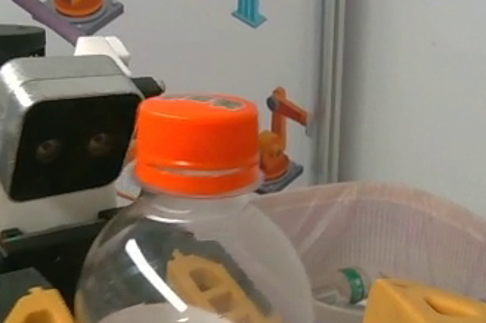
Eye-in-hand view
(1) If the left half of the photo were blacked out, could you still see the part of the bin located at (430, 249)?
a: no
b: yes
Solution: b
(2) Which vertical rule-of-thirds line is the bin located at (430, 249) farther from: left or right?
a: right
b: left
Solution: b
